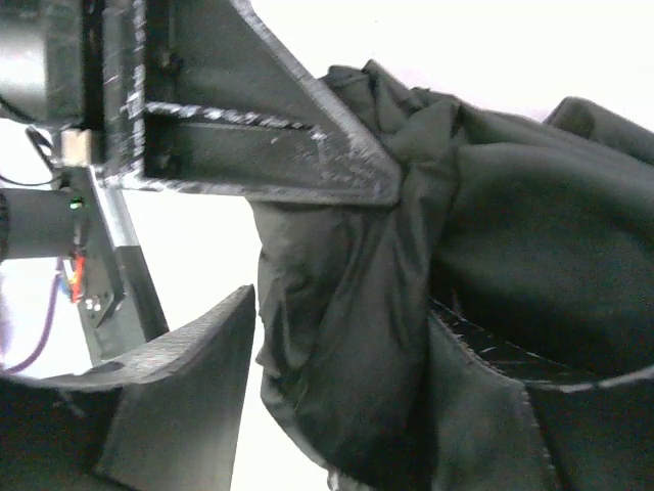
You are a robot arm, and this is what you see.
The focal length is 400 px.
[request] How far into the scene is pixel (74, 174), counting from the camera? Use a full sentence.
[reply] The distance from the camera to pixel (74, 174) is 38.7 centimeters.
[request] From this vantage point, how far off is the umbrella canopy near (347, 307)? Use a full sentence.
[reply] In camera coordinates, the umbrella canopy near (347, 307) has a depth of 12.0 centimeters.
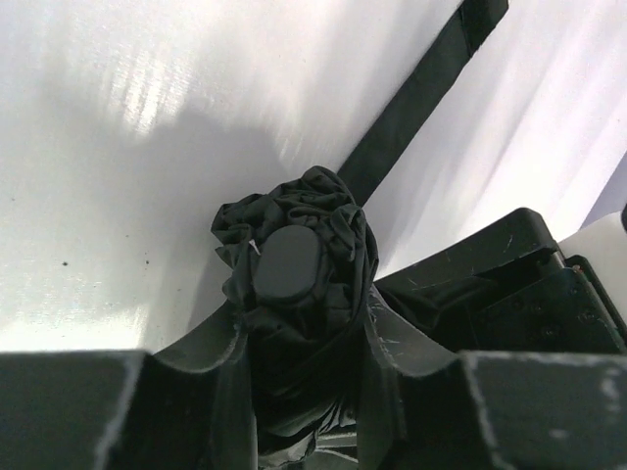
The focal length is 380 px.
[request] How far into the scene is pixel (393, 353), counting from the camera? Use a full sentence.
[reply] The distance from the camera to pixel (393, 353) is 7.6 centimeters.
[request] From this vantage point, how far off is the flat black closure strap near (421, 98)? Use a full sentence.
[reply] In camera coordinates, the flat black closure strap near (421, 98) has a depth of 18.0 centimeters.
